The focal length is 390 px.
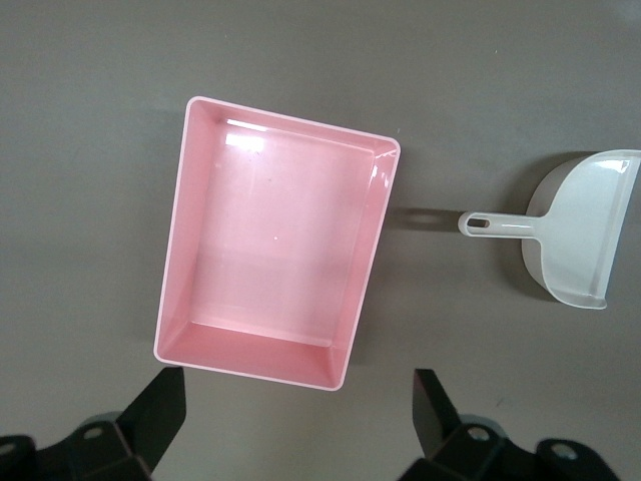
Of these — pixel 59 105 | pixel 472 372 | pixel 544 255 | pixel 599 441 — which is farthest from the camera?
pixel 599 441

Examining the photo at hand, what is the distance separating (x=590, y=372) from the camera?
2.060ft

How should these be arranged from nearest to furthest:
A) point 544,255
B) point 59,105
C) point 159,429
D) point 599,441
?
point 159,429 → point 59,105 → point 544,255 → point 599,441

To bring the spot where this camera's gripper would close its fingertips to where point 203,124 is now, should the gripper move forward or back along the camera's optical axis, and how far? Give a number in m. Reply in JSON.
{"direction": "forward", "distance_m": 0.301}

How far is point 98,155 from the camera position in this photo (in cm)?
51.8

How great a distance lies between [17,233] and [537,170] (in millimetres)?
739

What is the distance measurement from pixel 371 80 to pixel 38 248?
515mm

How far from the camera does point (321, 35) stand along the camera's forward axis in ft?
1.649

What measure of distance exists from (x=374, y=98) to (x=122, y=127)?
13.31 inches

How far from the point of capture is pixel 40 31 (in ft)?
1.590

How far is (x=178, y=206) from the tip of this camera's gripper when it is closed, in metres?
0.335

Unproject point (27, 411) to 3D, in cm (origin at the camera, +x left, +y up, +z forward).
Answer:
(45.4, -25.5, 59.1)

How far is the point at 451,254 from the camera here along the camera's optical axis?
57.4cm

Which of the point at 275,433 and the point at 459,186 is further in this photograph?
the point at 275,433

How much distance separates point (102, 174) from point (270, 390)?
0.397m

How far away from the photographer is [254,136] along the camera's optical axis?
1.714 ft

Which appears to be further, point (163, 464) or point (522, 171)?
point (163, 464)

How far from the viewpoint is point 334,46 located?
50.6 centimetres

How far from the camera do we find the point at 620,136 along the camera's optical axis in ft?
1.809

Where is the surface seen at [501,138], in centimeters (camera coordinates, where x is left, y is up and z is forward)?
(-25.0, 14.9, 54.3)

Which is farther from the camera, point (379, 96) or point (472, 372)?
point (472, 372)

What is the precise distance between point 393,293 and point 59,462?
511 mm

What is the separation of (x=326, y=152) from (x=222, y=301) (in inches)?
10.22

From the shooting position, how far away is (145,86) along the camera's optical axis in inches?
19.84

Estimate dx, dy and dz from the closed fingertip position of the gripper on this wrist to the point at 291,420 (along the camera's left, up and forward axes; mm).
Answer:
(40, -217, 452)

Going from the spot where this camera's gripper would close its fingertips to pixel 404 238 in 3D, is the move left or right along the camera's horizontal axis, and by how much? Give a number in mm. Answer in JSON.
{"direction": "right", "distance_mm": 127}

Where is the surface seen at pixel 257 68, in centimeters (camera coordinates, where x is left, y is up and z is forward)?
(8.6, 23.1, 50.7)
